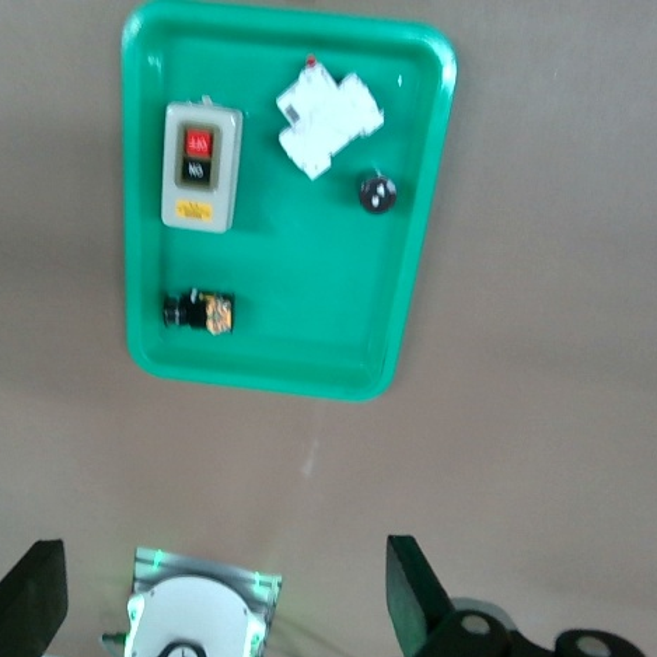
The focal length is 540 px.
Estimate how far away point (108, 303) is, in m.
0.555
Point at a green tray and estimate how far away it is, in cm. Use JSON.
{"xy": [320, 272], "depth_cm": 51.9}
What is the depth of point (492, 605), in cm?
68.4
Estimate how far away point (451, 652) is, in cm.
9.5
